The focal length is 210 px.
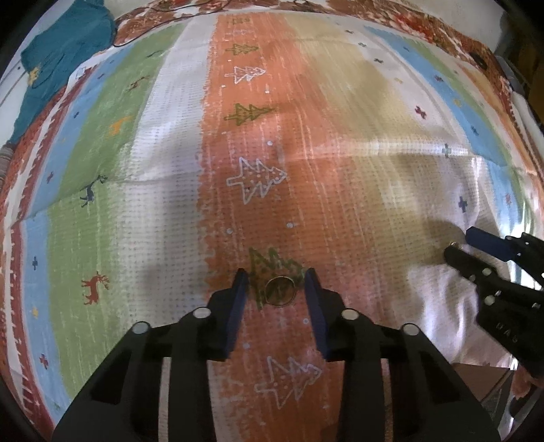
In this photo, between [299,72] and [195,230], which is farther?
[299,72]

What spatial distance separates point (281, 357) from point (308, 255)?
6.6 centimetres

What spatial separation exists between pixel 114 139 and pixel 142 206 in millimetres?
97

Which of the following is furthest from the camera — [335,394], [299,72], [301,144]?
[299,72]

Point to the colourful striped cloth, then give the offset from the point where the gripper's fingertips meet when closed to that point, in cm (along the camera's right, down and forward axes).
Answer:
[143,211], offset (-9.4, -4.4, -0.3)

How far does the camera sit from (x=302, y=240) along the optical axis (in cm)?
13.2

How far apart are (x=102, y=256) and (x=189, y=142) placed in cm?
11.4

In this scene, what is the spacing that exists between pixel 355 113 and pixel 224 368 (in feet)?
0.731

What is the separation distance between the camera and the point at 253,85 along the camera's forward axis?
172 millimetres

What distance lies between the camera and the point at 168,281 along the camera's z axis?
0.115 metres

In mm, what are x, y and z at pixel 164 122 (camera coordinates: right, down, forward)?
(-100, -92, 154)

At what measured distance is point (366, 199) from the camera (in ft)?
0.462

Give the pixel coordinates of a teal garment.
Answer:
(58,58)

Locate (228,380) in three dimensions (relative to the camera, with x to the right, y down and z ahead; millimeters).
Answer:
(-28, 93, 97)

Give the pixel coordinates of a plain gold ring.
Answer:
(279,291)

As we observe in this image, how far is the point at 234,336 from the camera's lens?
7.7cm

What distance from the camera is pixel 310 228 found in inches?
5.28

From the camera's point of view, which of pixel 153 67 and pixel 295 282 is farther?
pixel 153 67

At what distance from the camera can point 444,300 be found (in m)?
0.119

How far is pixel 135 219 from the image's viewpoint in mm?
125
